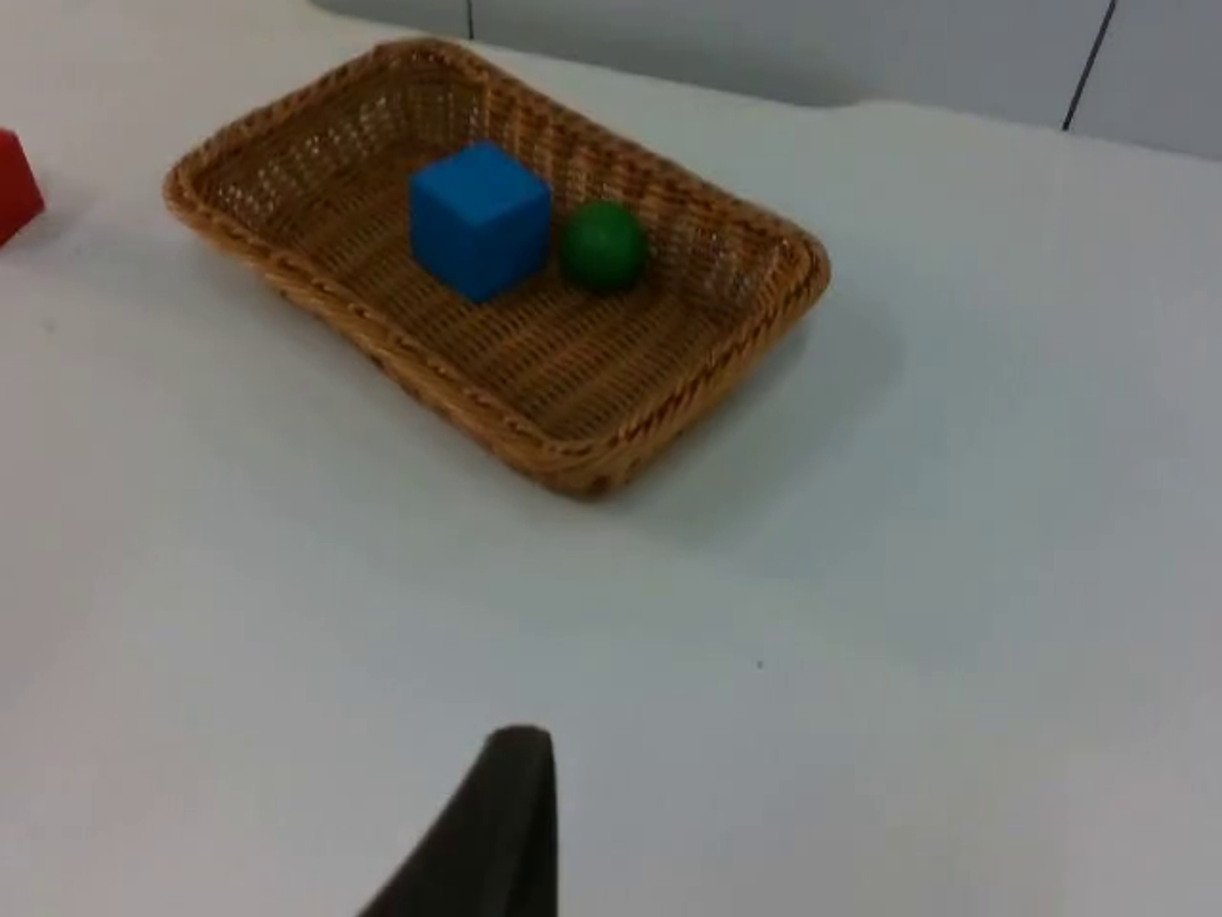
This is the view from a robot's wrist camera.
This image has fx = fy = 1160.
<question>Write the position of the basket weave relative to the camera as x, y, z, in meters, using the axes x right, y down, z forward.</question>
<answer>(-0.016, -0.052, 0.556)</answer>
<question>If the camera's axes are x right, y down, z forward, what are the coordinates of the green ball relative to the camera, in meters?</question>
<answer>(-0.002, -0.121, 0.574)</answer>
